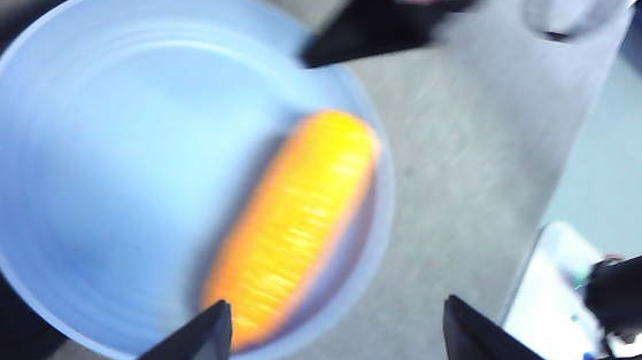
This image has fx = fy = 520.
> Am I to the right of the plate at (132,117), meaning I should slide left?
Yep.
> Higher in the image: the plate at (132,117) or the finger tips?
The plate at (132,117).
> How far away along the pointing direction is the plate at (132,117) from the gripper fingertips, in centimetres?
19.0 centimetres.
